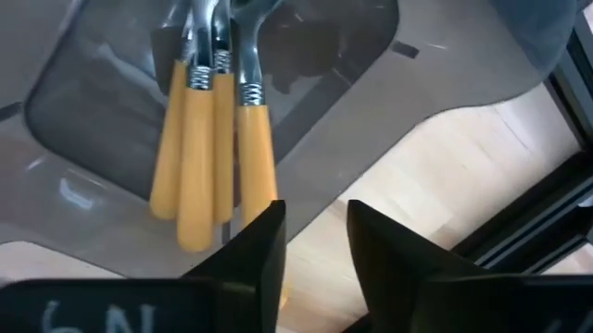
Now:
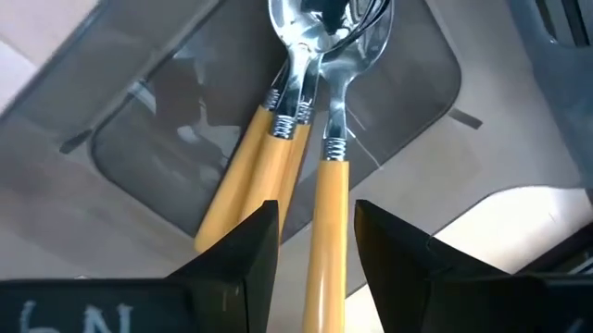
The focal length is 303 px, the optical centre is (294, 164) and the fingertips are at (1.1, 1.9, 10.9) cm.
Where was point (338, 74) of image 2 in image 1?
[249, 16]
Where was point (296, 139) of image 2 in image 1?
[218, 88]
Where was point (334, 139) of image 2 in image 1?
[250, 83]
